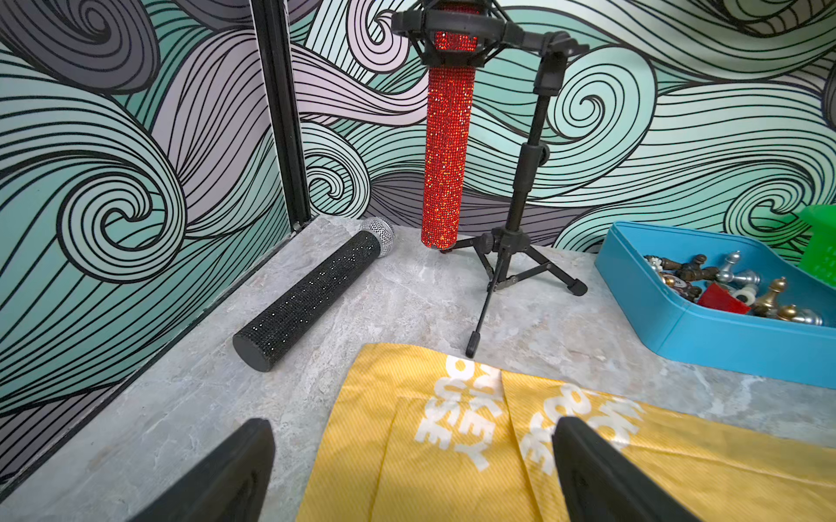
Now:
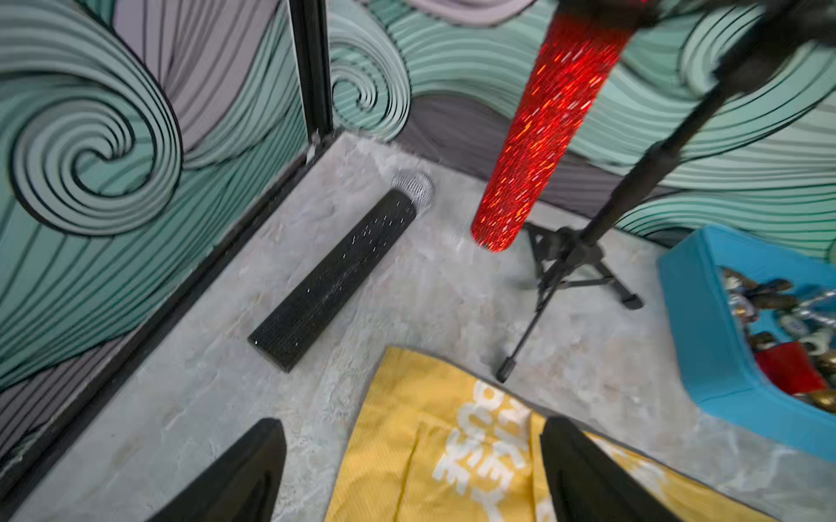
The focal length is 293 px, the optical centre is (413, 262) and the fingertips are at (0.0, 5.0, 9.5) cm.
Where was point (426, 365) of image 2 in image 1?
[399, 349]
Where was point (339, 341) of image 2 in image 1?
[318, 346]
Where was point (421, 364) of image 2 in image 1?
[395, 349]
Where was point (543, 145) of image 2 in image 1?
[448, 158]
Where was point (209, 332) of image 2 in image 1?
[196, 354]
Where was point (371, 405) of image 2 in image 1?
[349, 386]
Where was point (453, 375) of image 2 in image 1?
[425, 354]
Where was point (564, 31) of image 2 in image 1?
[433, 80]
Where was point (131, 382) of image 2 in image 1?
[117, 399]
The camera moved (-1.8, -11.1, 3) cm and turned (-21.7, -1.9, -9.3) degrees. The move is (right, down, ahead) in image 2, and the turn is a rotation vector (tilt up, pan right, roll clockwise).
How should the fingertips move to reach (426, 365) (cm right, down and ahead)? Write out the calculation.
Match in image 1: (399, 349)
Lens distortion: small
With the camera's turn undone = (399, 349) rotated by (21.7, 1.9, 9.3) degrees = (405, 233)
Parallax in y = 233 - 365 = -132 px
Pixels from centre = 233 - 262 = -29 px
Depth = (focal length * move down - pixels from centre * move ahead) / parallax = (293 * (-11.1) - (-29) * 3) / (-132) = (-3252.3 - (-87)) / (-132) = -3165.3 / (-132) = 24.0 cm
Right of the camera ≈ 1.0 cm
Down from the camera ≈ 7.9 cm
Offset = (right, down, depth) - fingertips = (1.0, 7.9, 24.0) - (0.0, 5.0, 9.5) = (1.0, 2.9, 14.5) cm
Between the fingers? no
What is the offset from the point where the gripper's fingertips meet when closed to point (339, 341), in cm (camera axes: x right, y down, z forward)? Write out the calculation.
Match in image 1: (318, 346)
Lens distortion: small
With the camera's turn undone = (318, 346) rotated by (21.7, 1.9, 9.3) degrees = (328, 218)
Parallax in y = 218 - 341 = -123 px
Pixels from centre = 218 - 262 = -44 px
Depth = (focal length * move down - pixels from centre * move ahead) / parallax = (293 * (-11.1) - (-44) * 3) / (-123) = (-3252.3 - (-132)) / (-123) = -3120.3 / (-123) = 25.4 cm
Right of the camera ≈ -6.4 cm
Down from the camera ≈ 6.4 cm
Offset = (right, down, depth) - fingertips = (-6.4, 6.4, 25.4) - (0.0, 5.0, 9.5) = (-6.4, 1.4, 15.9) cm
Between the fingers? no
